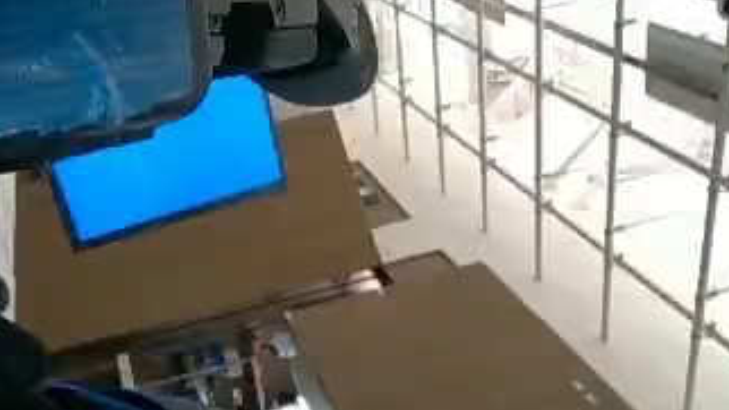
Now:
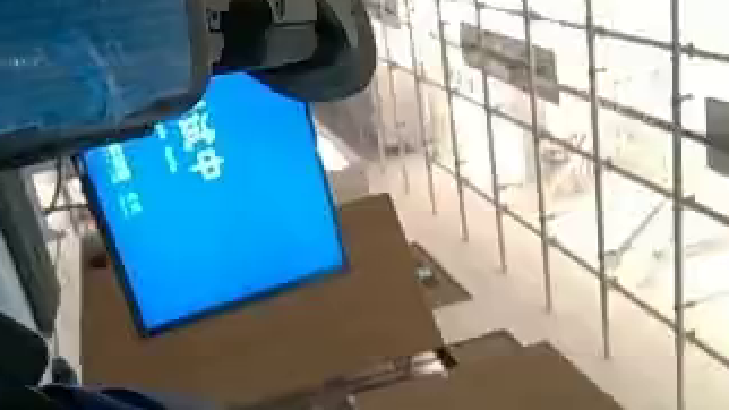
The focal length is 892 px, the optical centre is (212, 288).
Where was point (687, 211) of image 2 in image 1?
[622, 137]
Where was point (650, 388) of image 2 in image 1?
[578, 309]
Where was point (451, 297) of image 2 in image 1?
[390, 217]
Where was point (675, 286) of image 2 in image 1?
[607, 210]
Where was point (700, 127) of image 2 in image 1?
[641, 53]
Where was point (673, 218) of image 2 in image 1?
[609, 143]
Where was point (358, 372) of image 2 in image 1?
[296, 289]
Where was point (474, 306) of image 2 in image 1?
[412, 226]
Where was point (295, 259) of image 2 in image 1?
[234, 174]
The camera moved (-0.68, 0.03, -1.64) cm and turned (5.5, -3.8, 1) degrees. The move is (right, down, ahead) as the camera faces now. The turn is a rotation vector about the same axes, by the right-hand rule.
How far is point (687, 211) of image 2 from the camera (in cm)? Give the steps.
Match in image 1: (622, 137)
Lens distortion: small
With the camera's turn undone = (622, 137) rotated by (-5.5, 3.8, -1) degrees = (688, 213)
Shift in y = 213 − 211 = 2 px, too small to triangulate
Estimated depth ≈ 347.9 cm
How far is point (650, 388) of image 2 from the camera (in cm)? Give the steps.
Match in image 1: (578, 309)
Lens distortion: small
With the camera's turn undone = (578, 309) rotated by (-5.5, 3.8, -1) degrees = (653, 390)
Shift in x = 653 − 650 = 3 px, too small to triangulate
Estimated depth ≈ 377.0 cm
